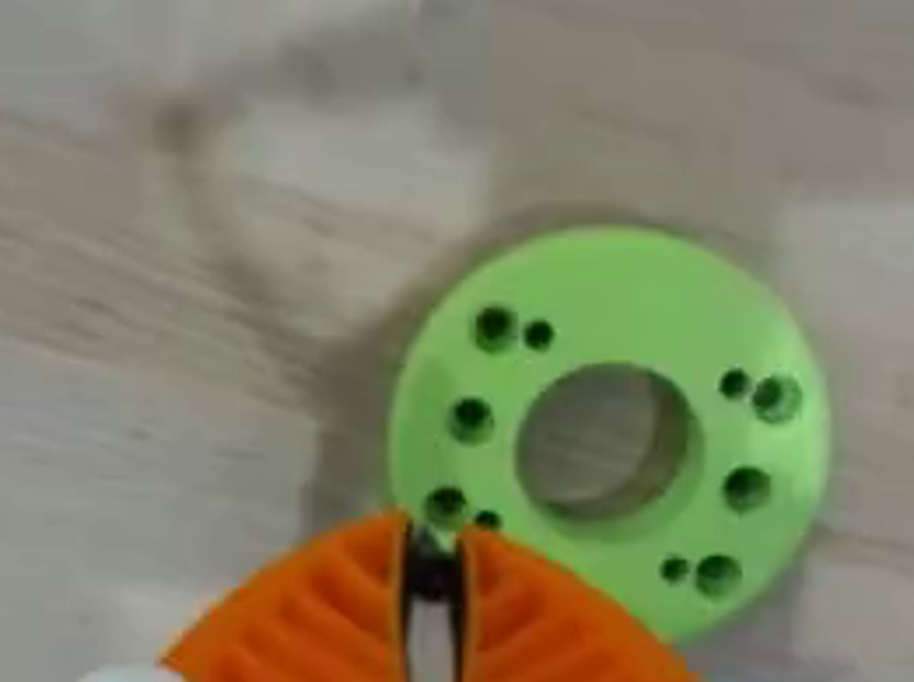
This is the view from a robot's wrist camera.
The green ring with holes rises 2.1 cm from the work surface.
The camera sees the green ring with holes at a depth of 26.5 cm.
